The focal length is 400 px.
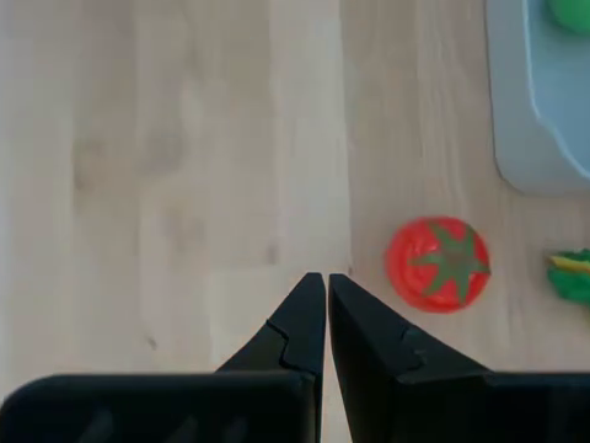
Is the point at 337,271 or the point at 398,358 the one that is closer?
the point at 398,358

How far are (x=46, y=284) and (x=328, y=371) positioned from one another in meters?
0.201

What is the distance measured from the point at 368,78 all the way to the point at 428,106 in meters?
0.043

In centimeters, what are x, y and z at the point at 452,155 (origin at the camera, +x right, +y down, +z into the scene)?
(10.1, -4.2, 25.4)

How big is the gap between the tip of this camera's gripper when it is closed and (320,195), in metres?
0.155

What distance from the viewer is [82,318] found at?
26.8cm

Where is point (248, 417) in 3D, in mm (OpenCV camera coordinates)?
(-4, 18, 36)

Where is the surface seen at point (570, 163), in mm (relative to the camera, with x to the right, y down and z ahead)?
(118, -25, 170)

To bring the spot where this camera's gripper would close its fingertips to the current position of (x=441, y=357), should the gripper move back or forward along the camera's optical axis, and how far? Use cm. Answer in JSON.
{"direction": "back", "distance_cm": 4.7}

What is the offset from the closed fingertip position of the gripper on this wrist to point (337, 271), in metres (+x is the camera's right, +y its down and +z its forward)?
(0.018, 0.012, 0.147)

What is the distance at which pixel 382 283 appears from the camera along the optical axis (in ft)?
0.833

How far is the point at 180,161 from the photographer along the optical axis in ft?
0.881

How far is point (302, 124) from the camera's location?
0.263 m

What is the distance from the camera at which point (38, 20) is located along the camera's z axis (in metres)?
0.282

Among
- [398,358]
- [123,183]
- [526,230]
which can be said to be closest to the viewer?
[398,358]

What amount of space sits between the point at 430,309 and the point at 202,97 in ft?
0.646

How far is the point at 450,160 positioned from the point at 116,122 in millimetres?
226

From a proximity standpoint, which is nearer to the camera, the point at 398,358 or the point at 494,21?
the point at 398,358

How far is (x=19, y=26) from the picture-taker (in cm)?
28.3

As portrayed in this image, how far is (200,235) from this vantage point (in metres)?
0.264

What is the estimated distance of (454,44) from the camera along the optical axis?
0.845 feet

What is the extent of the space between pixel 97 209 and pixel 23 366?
0.119 meters

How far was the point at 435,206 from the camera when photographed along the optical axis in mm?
253

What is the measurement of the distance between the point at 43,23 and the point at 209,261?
8.24 inches

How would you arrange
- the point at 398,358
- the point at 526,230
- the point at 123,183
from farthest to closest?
the point at 123,183 → the point at 526,230 → the point at 398,358

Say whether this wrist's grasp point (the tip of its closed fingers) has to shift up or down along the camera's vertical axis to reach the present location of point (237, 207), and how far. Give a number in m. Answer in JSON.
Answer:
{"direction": "up", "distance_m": 0.030}
